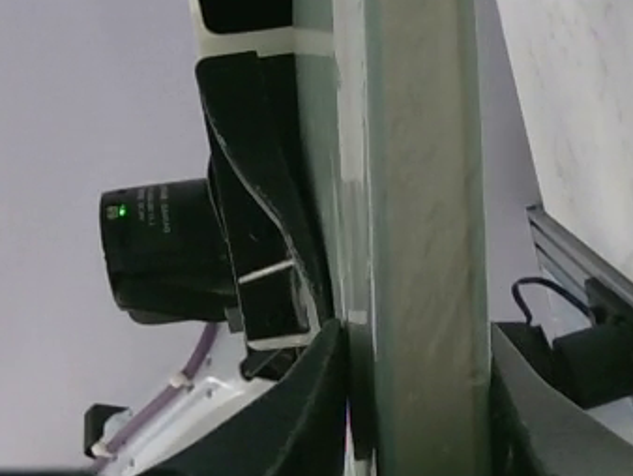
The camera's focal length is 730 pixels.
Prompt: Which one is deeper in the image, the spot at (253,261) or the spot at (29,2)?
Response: spot at (29,2)

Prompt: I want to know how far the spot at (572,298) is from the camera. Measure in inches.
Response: 28.7

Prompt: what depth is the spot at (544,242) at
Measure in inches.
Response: 32.0

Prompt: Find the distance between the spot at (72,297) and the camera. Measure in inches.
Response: 34.7

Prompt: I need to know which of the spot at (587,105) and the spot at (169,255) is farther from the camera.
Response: spot at (587,105)

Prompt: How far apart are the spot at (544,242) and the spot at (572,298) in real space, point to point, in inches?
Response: 4.0

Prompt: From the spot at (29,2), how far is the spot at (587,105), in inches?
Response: 22.8

